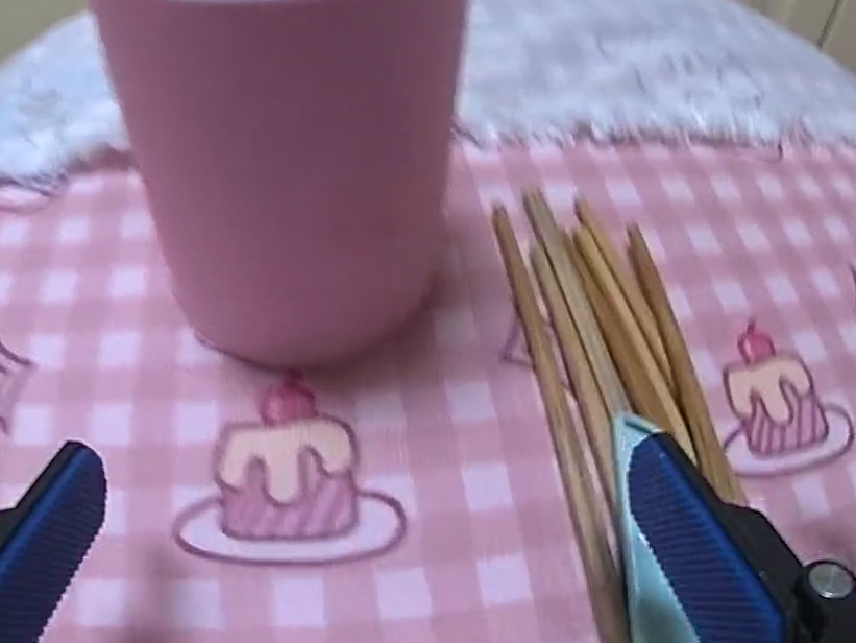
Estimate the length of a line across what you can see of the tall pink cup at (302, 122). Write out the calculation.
True size ≈ 6.9 cm
Edge pixels: (130, 144), (454, 104)
Size in pixels = √((454 − 130)² + (144 − 104)²) = 326 px
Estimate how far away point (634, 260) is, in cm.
19.8
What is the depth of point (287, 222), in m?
0.131
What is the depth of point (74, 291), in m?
0.187
